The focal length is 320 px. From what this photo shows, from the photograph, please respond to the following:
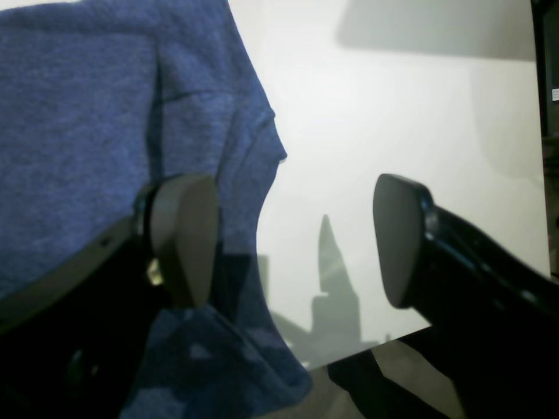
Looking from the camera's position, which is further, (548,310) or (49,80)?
(49,80)

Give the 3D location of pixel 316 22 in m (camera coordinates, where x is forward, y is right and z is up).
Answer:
(0.177, 0.021, 0.105)

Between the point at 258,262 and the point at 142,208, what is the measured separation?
0.334 ft

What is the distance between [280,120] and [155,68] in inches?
2.48

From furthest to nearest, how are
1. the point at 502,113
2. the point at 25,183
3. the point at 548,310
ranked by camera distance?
the point at 502,113 > the point at 25,183 > the point at 548,310

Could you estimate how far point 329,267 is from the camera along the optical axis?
18.7 centimetres

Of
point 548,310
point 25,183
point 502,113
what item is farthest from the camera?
point 502,113

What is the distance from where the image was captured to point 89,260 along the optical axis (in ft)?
0.234

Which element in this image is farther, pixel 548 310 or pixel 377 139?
pixel 377 139

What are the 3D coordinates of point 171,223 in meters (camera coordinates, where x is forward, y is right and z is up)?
(0.079, -0.025, -0.003)

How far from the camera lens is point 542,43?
0.590 metres

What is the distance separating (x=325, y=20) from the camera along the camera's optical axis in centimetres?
17.8

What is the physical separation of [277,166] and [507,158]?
0.177 meters

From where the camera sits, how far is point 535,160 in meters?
0.228

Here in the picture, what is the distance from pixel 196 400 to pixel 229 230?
8.8 cm

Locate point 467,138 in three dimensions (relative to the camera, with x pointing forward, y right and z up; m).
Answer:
(0.210, 0.131, 0.049)

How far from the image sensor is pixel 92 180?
0.145 metres

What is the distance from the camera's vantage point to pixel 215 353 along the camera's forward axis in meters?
0.163

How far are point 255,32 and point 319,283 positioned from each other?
141 millimetres

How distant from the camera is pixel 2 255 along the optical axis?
0.138m

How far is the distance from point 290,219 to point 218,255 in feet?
0.139

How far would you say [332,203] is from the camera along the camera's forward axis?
7.28 inches

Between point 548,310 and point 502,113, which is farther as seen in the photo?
point 502,113
